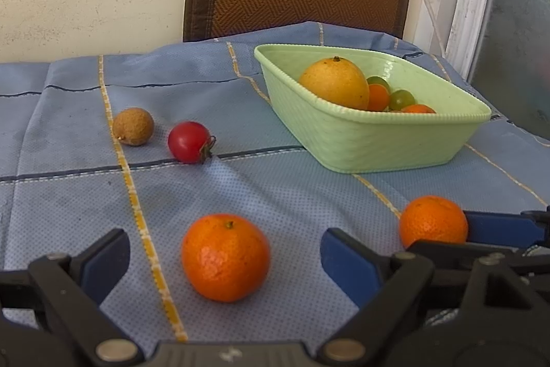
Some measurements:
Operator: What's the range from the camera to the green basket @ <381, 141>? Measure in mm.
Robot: Its depth is about 240 mm.
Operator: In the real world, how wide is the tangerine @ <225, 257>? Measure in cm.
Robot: Roughly 3.7 cm.
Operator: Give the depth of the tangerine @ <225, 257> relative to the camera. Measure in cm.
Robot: Roughly 14.7 cm from the viewpoint.
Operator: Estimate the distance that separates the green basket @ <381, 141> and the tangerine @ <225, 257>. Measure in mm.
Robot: Approximately 145 mm.
